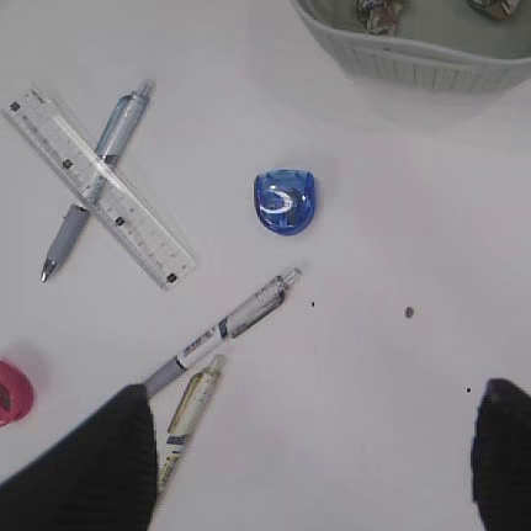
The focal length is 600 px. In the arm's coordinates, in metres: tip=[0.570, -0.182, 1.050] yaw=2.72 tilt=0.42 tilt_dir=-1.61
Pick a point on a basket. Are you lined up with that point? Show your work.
Basket: pixel (466, 67)
Where the gripper would land: (370, 296)
Error right in the image ≈ 0.049 m
Error up in the image ≈ 0.117 m
Image right, in the arm's axes = (cos(yaw), sin(yaw)) = (cos(2.72), sin(2.72)) = (-0.912, 0.409)
Image up, in the arm's axes = (-sin(yaw), cos(yaw)) = (-0.409, -0.912)
Move = error right × image right + error up × image up = 0.049 × (-0.912, 0.409) + 0.117 × (-0.409, -0.912) = (-0.093, -0.087) m
Target = tip + move = (0.570, -0.182) + (-0.093, -0.087) = (0.477, -0.269) m
Distance to move = √((-0.093)² + (-0.087)²) = 0.127 m
Lined up (within 0.02 m)? 0.127 ≥ 0.02, so no
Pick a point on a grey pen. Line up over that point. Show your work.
Grey pen: pixel (132, 105)
Where the gripper would land: (370, 296)
Error right in the image ≈ -0.155 m
Error up in the image ≈ 0.123 m
Image right, in the arm's axes = (cos(yaw), sin(yaw)) = (cos(2.72), sin(2.72)) = (-0.912, 0.409)
Image up, in the arm's axes = (-sin(yaw), cos(yaw)) = (-0.409, -0.912)
Move = error right × image right + error up × image up = -0.155 × (-0.912, 0.409) + 0.123 × (-0.409, -0.912) = (0.091, -0.176) m
Target = tip + move = (0.570, -0.182) + (0.091, -0.176) = (0.661, -0.358) m
Distance to move = √(0.091² + (-0.176)²) = 0.198 m
Lined up before the move (within 0.02 m)? 0.198 ≥ 0.02, so no
